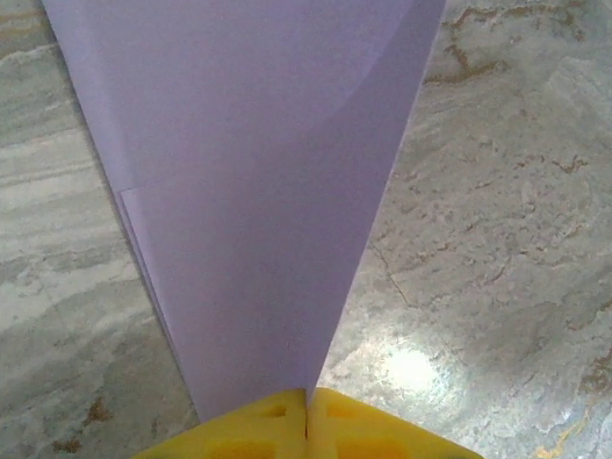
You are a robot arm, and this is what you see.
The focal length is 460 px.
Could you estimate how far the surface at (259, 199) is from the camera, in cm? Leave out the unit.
10.4
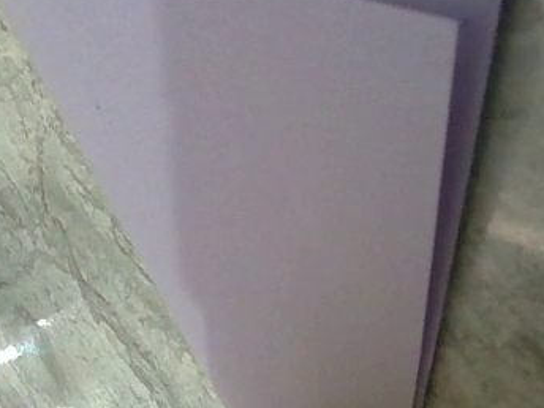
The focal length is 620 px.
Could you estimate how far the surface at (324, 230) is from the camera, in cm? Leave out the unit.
6.9
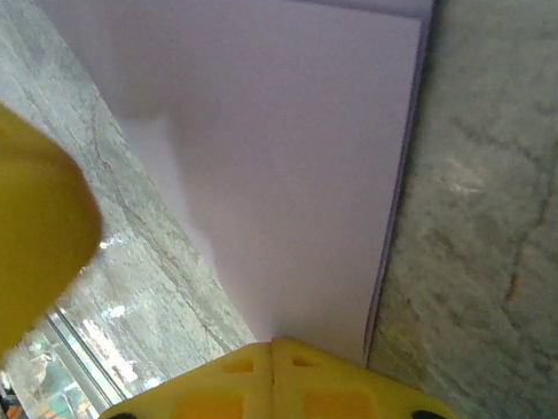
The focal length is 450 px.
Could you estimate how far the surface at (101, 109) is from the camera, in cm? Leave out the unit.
11.7
